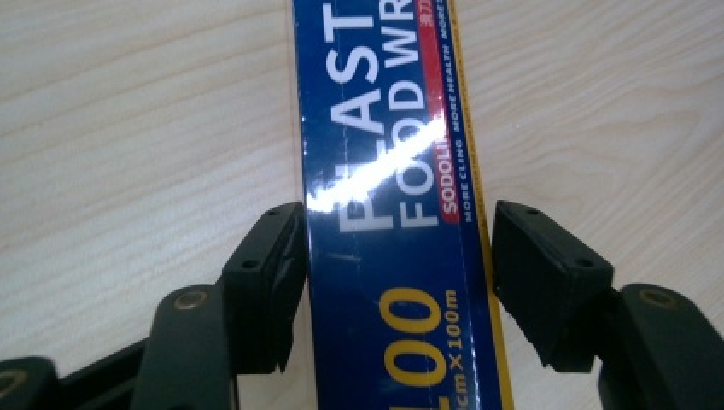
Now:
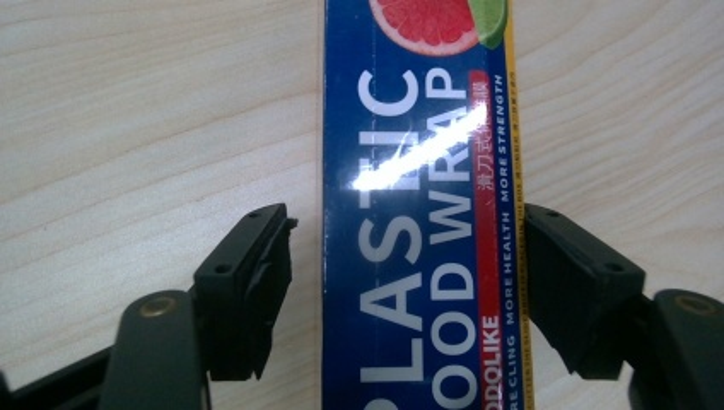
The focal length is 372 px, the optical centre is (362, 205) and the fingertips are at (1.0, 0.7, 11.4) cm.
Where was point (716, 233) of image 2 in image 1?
[641, 126]
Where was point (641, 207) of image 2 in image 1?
[575, 105]
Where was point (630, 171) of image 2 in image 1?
[564, 75]
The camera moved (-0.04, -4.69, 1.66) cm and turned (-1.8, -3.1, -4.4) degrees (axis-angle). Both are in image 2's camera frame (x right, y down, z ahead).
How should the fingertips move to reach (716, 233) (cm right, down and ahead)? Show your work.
Same point in image 1: (641, 126)
Lens distortion: small
Corrected for the turn = (641, 126) rotated by (1.8, 3.1, 4.4) degrees = (682, 134)
Parallax in y = 134 - 233 = -99 px
Pixels from centre = 134 - 205 = -71 px
Depth = (focal length * move down - pixels from centre * move ahead) / parallax = (372 * (-4.69) - (-71) * 1.66) / (-99) = (-1744.68 - (-117.86)) / (-99) = -1626.82 / (-99) = 16.4 cm
Right of the camera ≈ 15.8 cm
Down from the camera ≈ 1.2 cm
Offset = (right, down, depth) - fingertips = (15.8, 1.2, 16.4) - (1.0, 0.7, 11.4) = (14.8, 0.5, 5.0) cm
Would the fingertips close on that exact spot? no
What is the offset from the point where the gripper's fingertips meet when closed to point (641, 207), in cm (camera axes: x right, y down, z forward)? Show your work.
Same point in image 1: (575, 105)
Lens distortion: small
Corrected for the turn = (575, 105) rotated by (1.8, 3.1, 4.4) degrees = (613, 107)
Parallax in y = 107 - 207 = -100 px
Pixels from centre = 107 - 205 = -98 px
Depth = (focal length * move down - pixels from centre * move ahead) / parallax = (372 * (-4.69) - (-98) * 1.66) / (-100) = (-1744.68 - (-162.68)) / (-100) = -1582 / (-100) = 15.8 cm
Right of the camera ≈ 12.0 cm
Down from the camera ≈ 0.1 cm
Offset = (right, down, depth) - fingertips = (12.0, 0.1, 15.8) - (1.0, 0.7, 11.4) = (11.0, -0.6, 4.4) cm
Would the fingertips close on that exact spot? no
